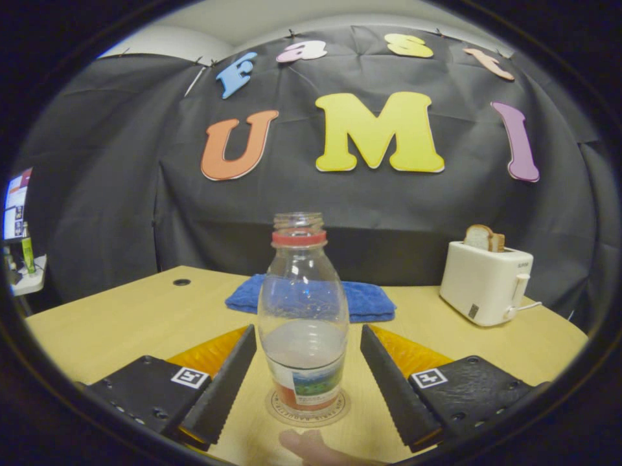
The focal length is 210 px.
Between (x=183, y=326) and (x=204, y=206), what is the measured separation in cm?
55.4

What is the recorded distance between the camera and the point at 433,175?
1.529 feet

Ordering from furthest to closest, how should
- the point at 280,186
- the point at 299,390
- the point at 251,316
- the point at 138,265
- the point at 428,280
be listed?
the point at 138,265 > the point at 280,186 > the point at 428,280 > the point at 251,316 > the point at 299,390

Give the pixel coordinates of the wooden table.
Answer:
(121, 317)

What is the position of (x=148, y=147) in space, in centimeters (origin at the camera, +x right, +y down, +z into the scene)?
(-85.4, -52.2, 74.9)

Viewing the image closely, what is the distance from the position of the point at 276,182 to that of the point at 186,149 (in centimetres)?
59.4

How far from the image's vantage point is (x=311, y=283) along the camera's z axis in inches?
4.75

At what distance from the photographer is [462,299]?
1.131 feet

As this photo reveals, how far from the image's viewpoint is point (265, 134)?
0.65m

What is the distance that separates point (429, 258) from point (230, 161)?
76.1 cm

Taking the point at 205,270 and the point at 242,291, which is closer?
the point at 242,291

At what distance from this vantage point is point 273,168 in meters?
0.63

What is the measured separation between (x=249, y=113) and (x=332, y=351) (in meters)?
0.90

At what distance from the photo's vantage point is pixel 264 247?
0.65 metres

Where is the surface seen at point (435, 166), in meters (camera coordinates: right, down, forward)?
(0.333, -0.207, 0.460)

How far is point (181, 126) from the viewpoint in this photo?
828 mm

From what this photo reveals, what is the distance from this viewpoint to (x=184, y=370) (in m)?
0.06

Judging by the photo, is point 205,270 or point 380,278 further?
point 205,270
